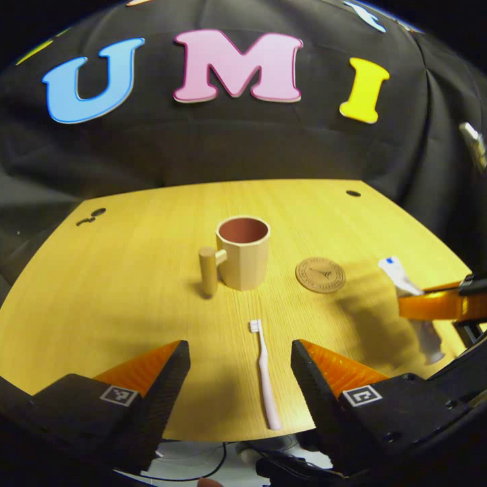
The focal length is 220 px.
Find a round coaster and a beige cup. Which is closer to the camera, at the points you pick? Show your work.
Round coaster: pixel (318, 271), depth ≈ 36.1 cm
Beige cup: pixel (237, 259), depth ≈ 29.1 cm
Compare the depths: 29.1 < 36.1
Closer: beige cup
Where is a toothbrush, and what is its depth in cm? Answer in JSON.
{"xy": [256, 325], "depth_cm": 27.2}
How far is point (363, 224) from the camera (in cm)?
48.2
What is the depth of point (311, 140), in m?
0.57
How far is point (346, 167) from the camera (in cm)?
65.3
